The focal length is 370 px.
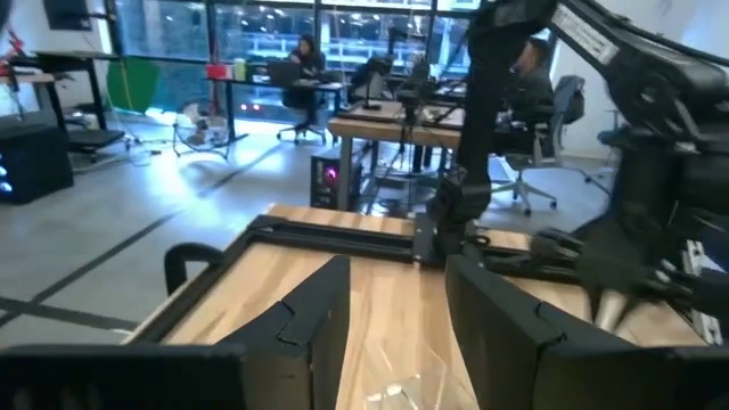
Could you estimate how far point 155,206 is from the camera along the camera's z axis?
111.72 inches

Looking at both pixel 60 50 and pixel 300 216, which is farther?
pixel 60 50

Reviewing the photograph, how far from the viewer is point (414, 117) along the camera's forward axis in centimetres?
182.1

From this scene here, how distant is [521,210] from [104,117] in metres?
4.579

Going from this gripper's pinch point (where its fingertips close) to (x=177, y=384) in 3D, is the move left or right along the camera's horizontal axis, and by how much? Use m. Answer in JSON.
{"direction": "left", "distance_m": 0.029}

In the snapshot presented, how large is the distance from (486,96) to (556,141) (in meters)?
2.343

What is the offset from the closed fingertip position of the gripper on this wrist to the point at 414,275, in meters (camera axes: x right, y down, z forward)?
(0.071, 0.095, 0.524)

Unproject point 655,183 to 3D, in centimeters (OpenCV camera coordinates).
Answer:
(24.8, -2.1, 31.4)

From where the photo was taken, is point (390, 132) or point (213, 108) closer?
point (390, 132)

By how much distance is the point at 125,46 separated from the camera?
465.2 cm

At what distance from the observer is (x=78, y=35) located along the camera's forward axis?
355.3cm

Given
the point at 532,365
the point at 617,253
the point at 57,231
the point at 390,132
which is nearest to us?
the point at 532,365

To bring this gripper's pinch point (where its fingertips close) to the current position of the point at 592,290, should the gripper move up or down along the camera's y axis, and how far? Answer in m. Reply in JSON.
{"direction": "down", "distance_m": 0.060}

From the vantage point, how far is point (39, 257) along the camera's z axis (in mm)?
2107

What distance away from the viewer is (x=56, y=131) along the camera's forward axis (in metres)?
2.905

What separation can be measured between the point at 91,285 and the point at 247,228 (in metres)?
1.738

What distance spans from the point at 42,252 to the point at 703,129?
289.5 cm

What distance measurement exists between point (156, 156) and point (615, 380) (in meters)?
4.574

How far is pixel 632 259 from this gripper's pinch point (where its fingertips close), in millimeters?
317

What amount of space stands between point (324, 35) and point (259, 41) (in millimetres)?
829

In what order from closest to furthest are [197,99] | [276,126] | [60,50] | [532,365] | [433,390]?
[532,365]
[433,390]
[60,50]
[197,99]
[276,126]

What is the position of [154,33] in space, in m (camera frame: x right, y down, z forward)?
(-2.671, -2.200, 4.587)

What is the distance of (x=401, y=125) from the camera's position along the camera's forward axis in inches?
71.75

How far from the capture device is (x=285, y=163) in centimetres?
400.4

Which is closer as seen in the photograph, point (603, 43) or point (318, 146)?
point (603, 43)

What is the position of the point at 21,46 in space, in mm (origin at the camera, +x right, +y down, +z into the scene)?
(-2901, -1363, 3071)

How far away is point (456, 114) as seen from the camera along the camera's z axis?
6.434ft
